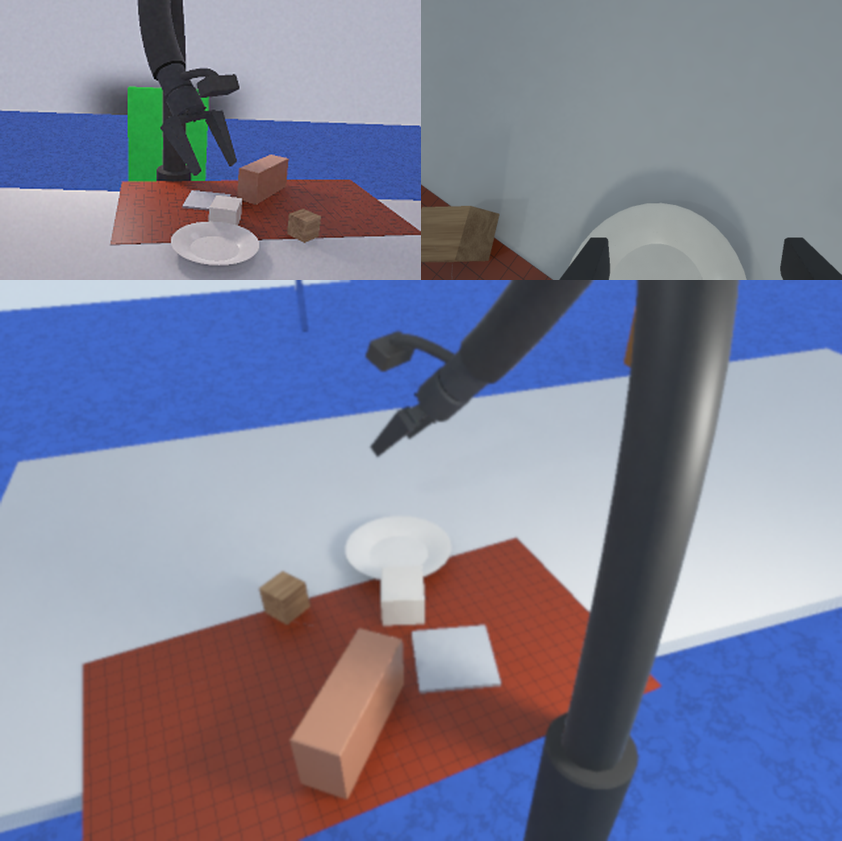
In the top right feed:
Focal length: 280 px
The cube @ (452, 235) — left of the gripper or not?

Yes.

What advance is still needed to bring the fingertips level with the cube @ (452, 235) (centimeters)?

Roughly 10.5 cm ahead of the tips.

